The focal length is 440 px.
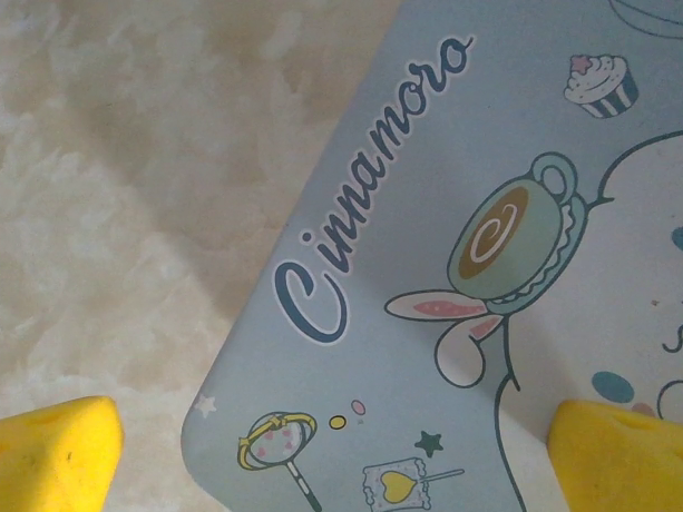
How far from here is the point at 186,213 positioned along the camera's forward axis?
20.7 centimetres

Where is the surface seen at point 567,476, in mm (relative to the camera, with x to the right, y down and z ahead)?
(45, 44, 86)

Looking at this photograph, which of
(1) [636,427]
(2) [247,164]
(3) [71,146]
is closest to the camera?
(1) [636,427]

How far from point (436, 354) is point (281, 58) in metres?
0.164

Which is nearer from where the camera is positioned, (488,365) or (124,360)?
(488,365)

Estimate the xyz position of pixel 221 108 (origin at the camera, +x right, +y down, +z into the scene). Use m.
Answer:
(-0.058, -0.071, 0.210)

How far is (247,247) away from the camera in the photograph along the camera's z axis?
0.197 metres

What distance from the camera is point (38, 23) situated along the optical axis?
248mm

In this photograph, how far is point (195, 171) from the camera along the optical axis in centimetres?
20.9

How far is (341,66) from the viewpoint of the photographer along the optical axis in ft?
0.646

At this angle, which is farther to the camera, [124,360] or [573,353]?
[124,360]

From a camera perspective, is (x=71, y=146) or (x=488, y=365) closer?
(x=488, y=365)

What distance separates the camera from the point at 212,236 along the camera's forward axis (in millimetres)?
202

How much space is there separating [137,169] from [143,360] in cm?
9.4

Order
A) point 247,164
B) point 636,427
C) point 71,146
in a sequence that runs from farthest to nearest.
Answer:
point 71,146 → point 247,164 → point 636,427

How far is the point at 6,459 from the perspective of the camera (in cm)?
6.4

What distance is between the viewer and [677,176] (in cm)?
9.2

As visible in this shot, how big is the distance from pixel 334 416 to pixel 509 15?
0.102 metres

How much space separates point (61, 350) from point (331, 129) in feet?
0.567

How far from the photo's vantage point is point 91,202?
8.75 inches

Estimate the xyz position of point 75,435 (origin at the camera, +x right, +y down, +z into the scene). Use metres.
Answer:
(-0.049, 0.033, 0.078)

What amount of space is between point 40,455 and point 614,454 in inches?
3.74
